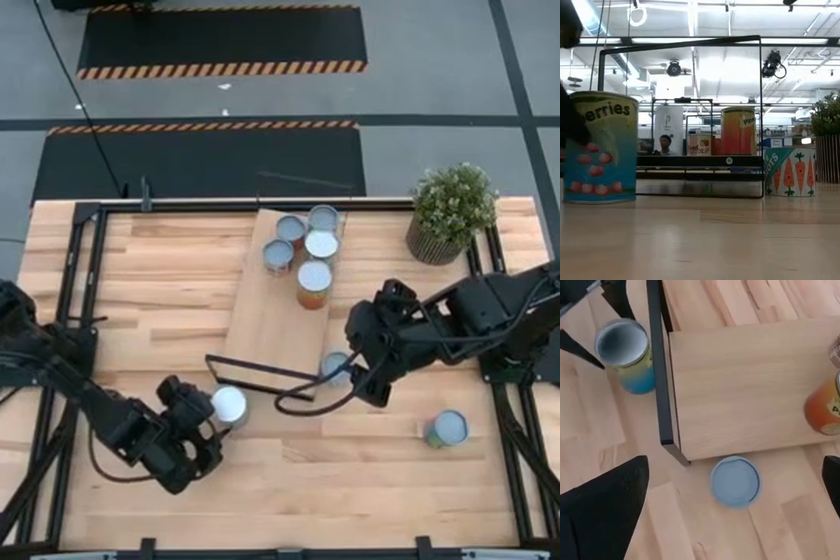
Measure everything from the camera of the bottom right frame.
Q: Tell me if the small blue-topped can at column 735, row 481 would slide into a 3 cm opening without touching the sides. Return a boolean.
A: false
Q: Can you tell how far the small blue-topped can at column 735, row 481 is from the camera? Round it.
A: 32 cm
